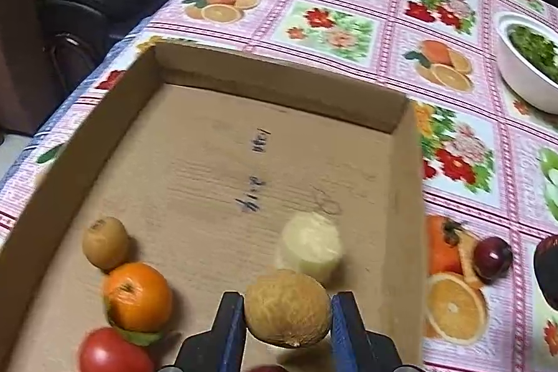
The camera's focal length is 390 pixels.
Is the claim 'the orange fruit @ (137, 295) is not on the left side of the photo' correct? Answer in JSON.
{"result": "no"}
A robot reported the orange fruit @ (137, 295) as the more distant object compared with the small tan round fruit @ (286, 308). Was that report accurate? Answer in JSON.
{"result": "yes"}
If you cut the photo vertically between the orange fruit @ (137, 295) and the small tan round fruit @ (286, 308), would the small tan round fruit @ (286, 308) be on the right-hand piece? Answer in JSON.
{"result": "yes"}
